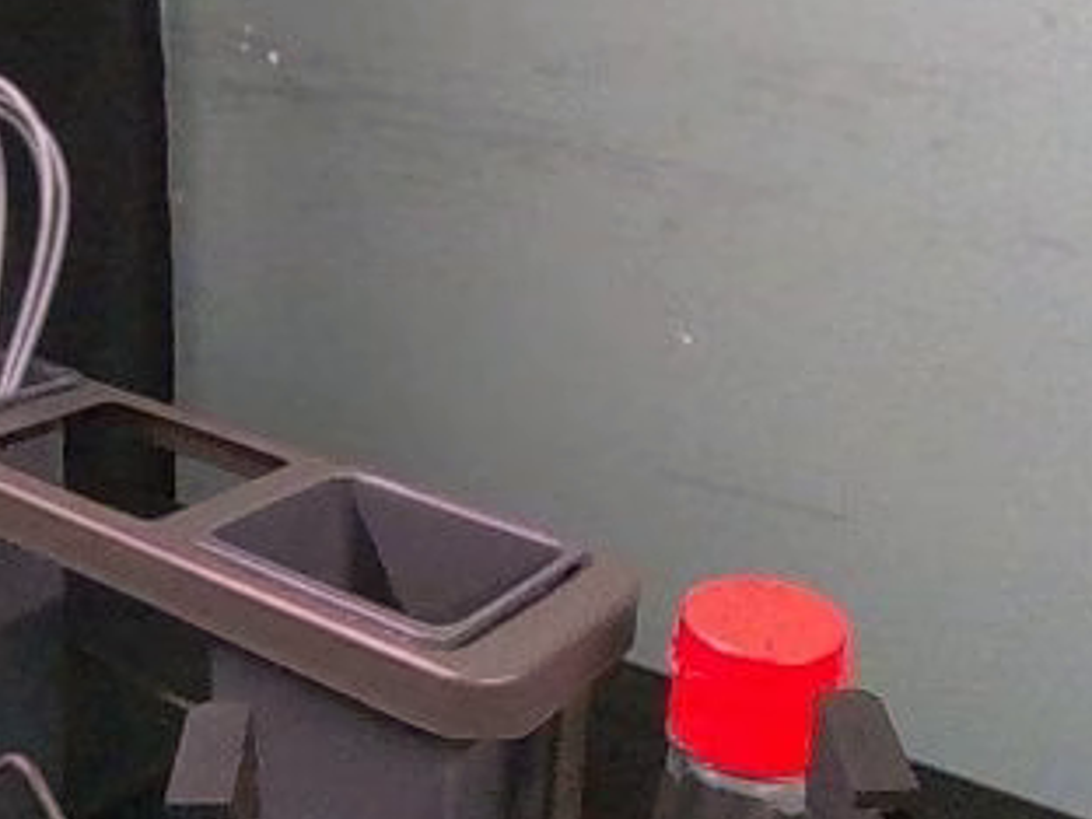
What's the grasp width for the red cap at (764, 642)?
About 2.8 centimetres
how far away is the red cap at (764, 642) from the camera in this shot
About 22.7 centimetres
